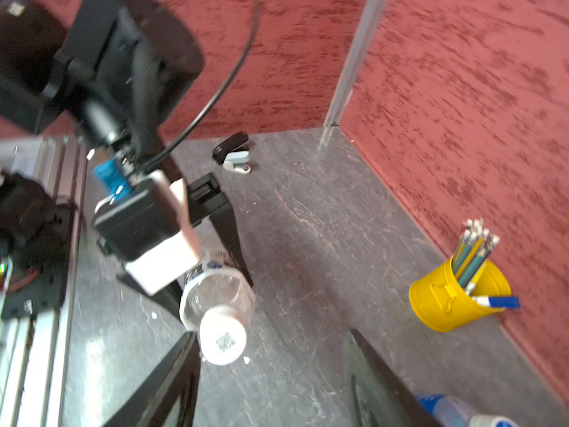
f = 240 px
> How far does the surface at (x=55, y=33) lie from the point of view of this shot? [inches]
5.7 inches.
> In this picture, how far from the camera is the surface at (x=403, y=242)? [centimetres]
56.8 centimetres.
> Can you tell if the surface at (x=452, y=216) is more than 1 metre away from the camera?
No.
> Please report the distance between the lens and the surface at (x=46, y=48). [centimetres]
13.9 centimetres.
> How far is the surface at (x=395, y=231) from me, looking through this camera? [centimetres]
58.3 centimetres.
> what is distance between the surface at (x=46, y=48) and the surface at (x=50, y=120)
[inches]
1.7 inches.
